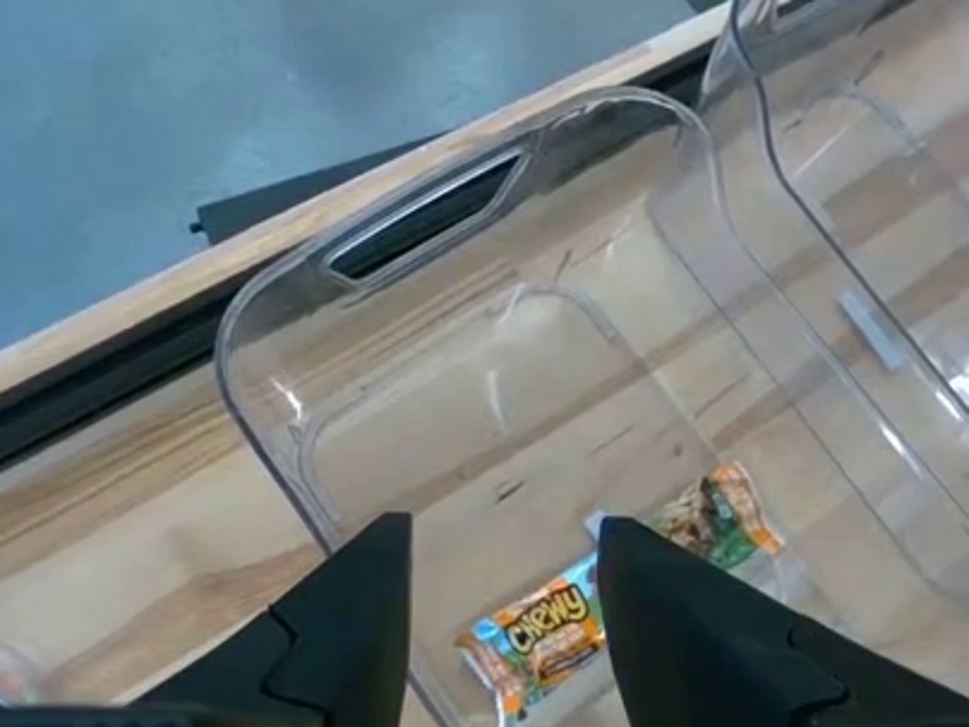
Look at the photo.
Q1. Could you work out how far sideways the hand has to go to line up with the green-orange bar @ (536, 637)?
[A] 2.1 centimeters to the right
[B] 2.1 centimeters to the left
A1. A

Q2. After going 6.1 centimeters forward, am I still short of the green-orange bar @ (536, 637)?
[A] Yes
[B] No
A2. A

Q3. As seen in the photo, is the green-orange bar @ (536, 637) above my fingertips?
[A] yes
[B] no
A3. B

